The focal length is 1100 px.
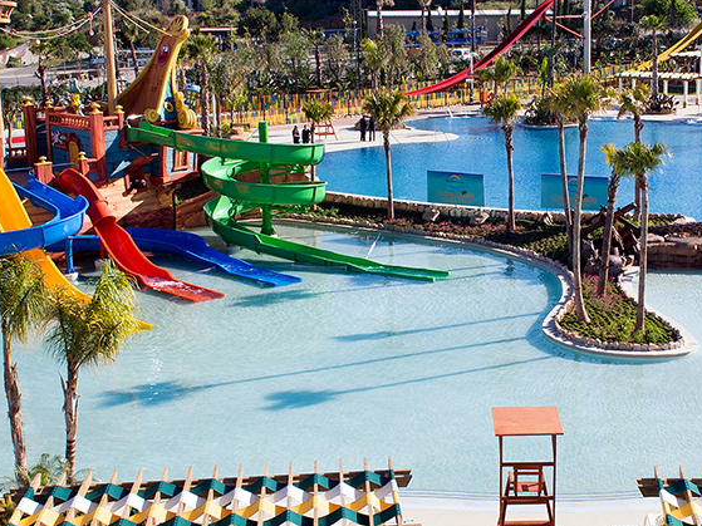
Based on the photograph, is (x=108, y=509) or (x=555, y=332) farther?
(x=555, y=332)

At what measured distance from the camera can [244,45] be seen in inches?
2866

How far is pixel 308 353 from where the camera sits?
2203 cm

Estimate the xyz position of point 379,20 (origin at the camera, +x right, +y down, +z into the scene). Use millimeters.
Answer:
(2188, -17559, 80069)

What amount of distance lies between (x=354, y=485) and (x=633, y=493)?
465 centimetres

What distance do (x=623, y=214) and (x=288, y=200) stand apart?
8649mm

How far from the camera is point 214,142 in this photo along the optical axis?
97.8ft

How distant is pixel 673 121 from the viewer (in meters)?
53.1

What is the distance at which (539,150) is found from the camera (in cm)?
4713

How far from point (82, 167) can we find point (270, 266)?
5.56 m

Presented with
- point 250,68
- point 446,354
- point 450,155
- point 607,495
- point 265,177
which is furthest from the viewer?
point 250,68

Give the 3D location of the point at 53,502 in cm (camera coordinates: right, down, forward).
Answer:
(-305, 250, 1216)

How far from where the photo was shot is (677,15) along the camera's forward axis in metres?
76.0

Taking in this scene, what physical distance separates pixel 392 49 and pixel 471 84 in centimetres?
544

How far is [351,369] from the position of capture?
68.4ft

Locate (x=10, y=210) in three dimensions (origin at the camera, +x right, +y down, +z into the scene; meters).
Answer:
(-7.75, -1.24, 27.04)

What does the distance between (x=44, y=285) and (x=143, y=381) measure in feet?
21.7

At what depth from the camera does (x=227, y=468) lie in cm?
1657

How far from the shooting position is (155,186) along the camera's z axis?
30.7 metres

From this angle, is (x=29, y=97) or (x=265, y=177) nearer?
(x=265, y=177)

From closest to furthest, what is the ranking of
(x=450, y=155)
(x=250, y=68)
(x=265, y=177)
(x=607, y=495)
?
(x=607, y=495) → (x=265, y=177) → (x=450, y=155) → (x=250, y=68)

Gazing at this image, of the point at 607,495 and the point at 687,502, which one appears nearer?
the point at 687,502

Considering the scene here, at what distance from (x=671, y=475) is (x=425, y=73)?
51.6 meters
